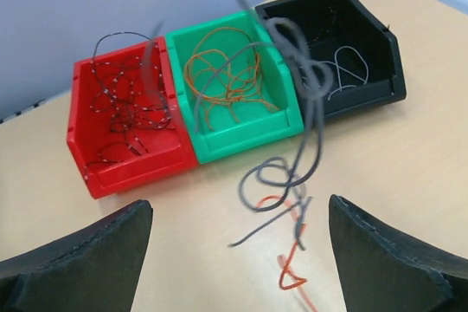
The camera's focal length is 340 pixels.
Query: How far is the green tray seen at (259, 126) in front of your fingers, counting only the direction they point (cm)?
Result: 18 centimeters
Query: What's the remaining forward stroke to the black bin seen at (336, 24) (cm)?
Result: 36 centimeters
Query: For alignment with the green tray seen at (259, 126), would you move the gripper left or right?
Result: Right
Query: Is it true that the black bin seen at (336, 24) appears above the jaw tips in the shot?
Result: Yes
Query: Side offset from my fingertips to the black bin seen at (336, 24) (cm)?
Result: Right: 12 centimeters
